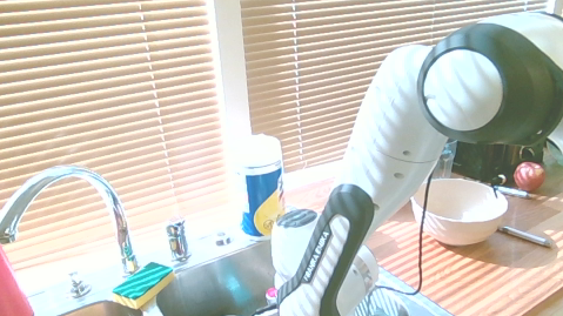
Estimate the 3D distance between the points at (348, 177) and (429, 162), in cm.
9.7
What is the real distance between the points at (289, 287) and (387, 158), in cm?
23.0
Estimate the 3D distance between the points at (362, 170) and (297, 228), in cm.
19.2
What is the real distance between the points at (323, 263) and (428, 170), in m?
0.175
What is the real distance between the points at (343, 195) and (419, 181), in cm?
9.4
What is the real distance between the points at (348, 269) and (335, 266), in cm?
1.7
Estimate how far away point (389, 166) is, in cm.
54.8
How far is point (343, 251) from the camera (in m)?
0.576
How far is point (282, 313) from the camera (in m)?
0.653
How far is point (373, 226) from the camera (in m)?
0.568
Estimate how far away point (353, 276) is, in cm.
67.1
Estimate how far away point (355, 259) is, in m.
0.589
